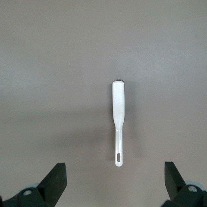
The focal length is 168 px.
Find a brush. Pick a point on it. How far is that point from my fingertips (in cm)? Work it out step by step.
Where the fingertips would meet: at (115, 165), depth ≈ 16.4 cm
Brush: at (118, 121), depth ≈ 55.2 cm
Forward = object depth - fingertip depth = 55.2 - 16.4 = 38.8 cm
Right of the fingertips ≈ -1.6 cm
Down from the fingertips ≈ -0.3 cm
Total distance = sqrt(forward^2 + right^2 + down^2) = sqrt(38.8^2 + (-1.6)^2 + (-0.3)^2) = 38.8 cm
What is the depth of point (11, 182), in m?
0.636
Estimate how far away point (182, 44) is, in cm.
56.7
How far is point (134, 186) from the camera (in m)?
0.638
